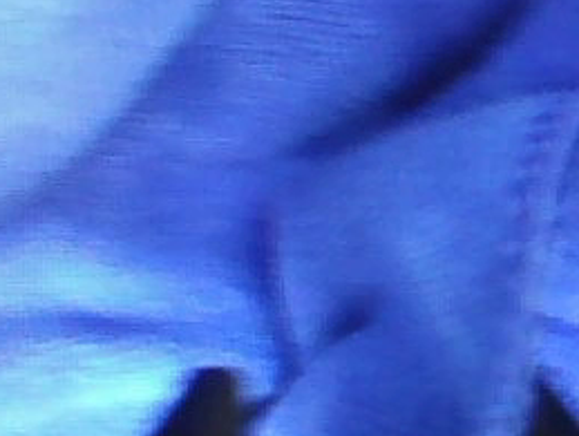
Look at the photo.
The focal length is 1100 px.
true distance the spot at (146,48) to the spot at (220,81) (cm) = 0.9
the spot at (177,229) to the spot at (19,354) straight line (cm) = 2.4
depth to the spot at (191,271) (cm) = 13.0
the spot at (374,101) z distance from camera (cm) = 12.5
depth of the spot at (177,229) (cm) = 12.9
